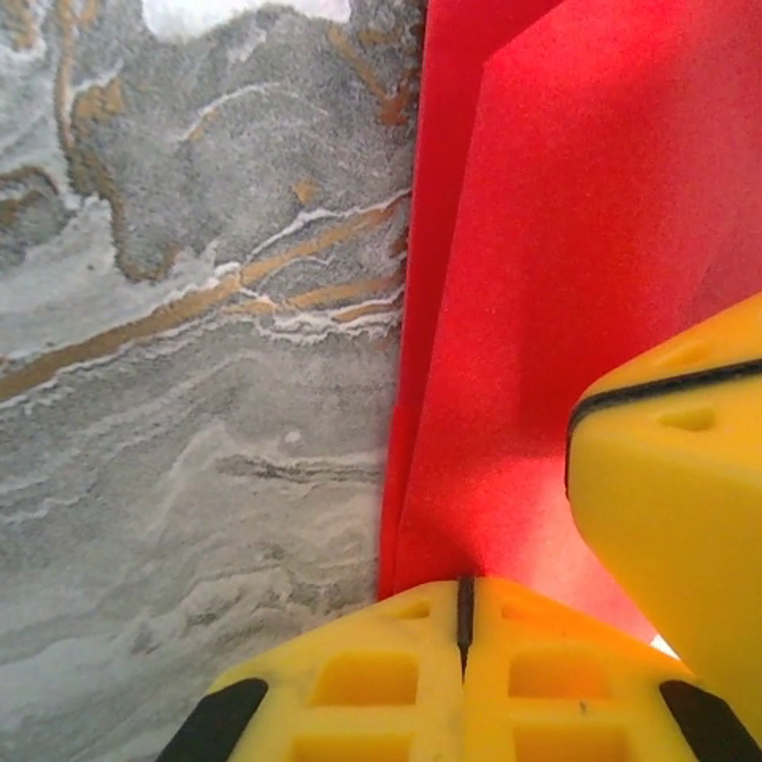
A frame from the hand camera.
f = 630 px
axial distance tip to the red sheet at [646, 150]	1 inch
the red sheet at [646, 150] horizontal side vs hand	Right
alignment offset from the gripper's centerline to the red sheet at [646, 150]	Right: 2.6 cm / up: 6.3 cm
